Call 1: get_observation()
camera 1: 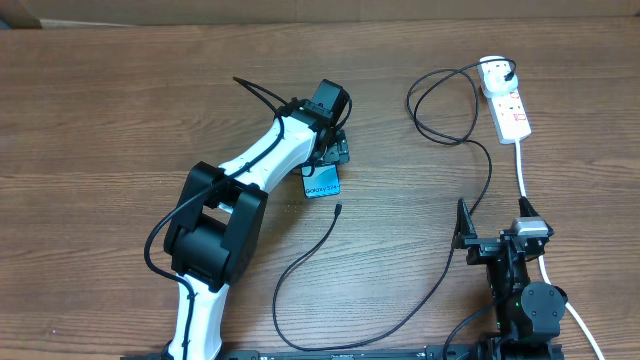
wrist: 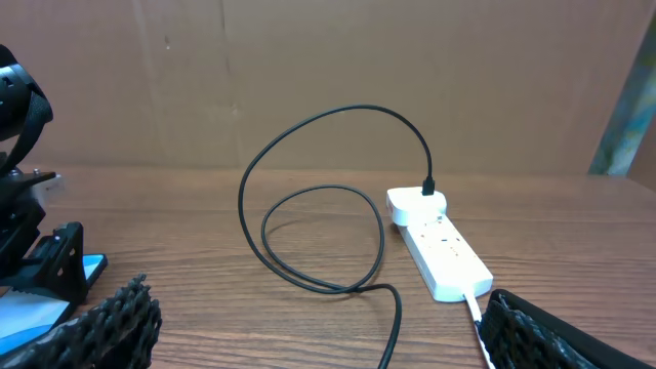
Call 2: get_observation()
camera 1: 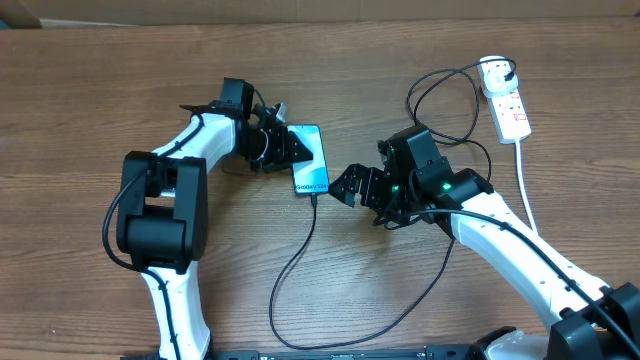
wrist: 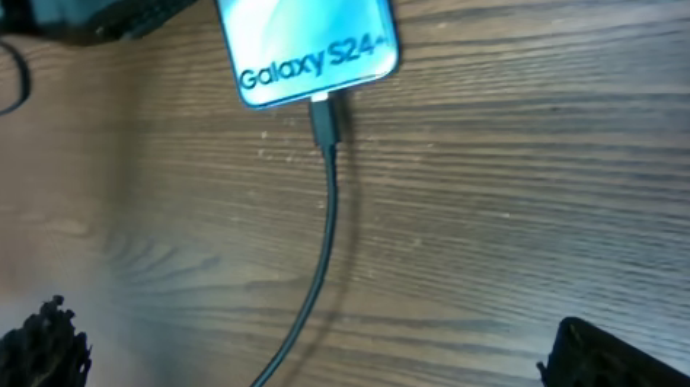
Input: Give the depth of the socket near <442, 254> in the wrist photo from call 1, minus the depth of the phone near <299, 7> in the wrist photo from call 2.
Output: 15.4 centimetres
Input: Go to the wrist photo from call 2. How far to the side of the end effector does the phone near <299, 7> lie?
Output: Left 1.2 centimetres
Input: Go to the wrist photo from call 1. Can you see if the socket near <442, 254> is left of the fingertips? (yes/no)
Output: No
